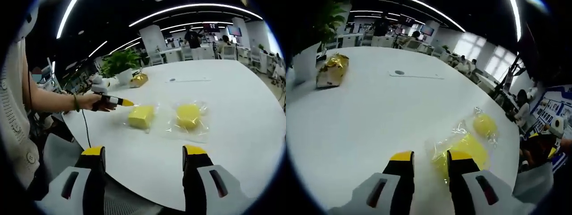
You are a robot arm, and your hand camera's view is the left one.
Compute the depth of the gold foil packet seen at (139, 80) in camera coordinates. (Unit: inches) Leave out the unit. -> 26.3
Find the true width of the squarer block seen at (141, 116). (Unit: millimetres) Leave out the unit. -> 91
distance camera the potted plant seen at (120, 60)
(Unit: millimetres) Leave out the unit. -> 724
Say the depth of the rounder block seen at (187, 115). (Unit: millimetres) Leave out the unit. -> 245
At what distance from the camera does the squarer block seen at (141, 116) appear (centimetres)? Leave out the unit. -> 31.5
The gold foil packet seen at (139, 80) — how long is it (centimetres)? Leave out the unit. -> 15.8
